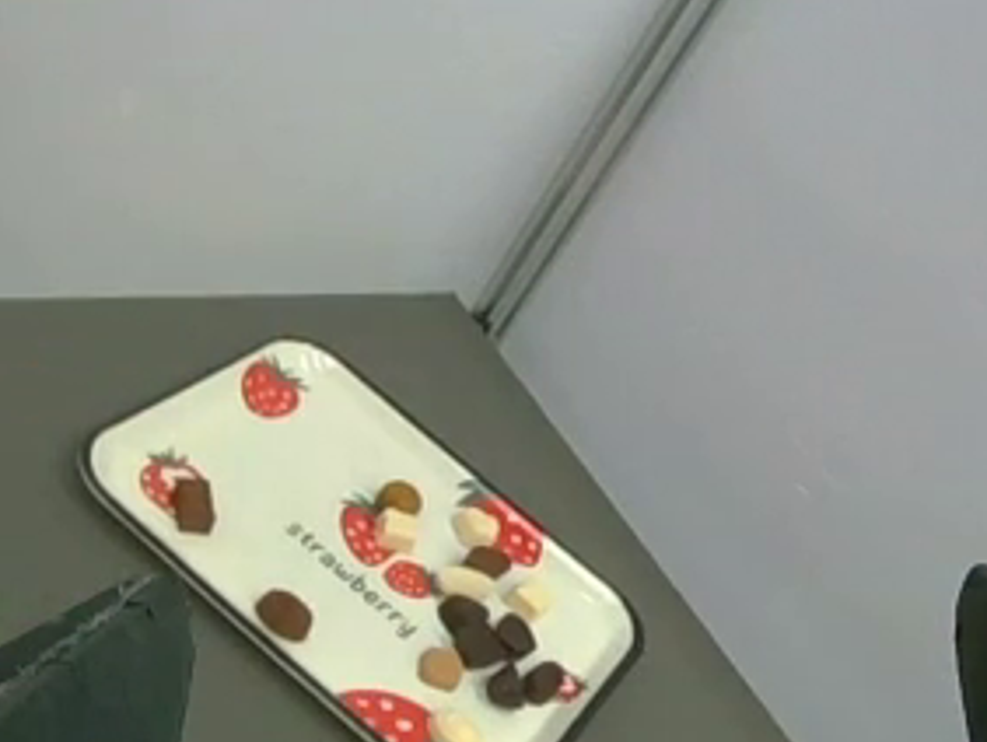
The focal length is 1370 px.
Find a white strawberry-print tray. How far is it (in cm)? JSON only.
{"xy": [299, 442], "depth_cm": 96.2}
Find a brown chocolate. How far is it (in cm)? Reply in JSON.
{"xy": [281, 614], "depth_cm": 84.2}
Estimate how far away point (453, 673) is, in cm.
87.5
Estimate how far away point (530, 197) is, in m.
1.180
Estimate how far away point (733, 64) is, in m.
1.066
